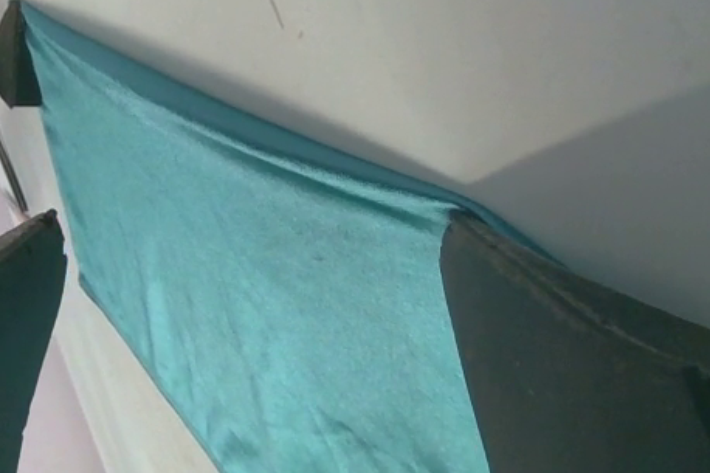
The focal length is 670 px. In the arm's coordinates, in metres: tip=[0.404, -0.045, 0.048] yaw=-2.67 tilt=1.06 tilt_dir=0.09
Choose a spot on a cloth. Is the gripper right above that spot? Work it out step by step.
Cloth: pixel (256, 244)
Spot straight below the gripper: (379, 175)
Gap right in the picture: about -0.061 m
Gap up in the picture: about -0.067 m
Picture right, in the arm's axes = (cos(yaw), sin(yaw)) = (cos(-2.67), sin(-2.67)) = (-0.891, -0.454)
Picture up, in the arm's axes = (-sin(yaw), cos(yaw)) = (0.454, -0.891)
Move = gap right * picture right + gap up * picture up = -0.061 * (-0.891, -0.454) + (-0.067) * (0.454, -0.891) = (0.024, 0.087) m
New position = tip + move = (0.404, -0.045) + (0.024, 0.087) = (0.428, 0.042) m
Distance to move = sqrt(0.024^2 + 0.087^2) = 0.090 m
Lined up (within 0.02 m)? 0.090 >= 0.02, so no
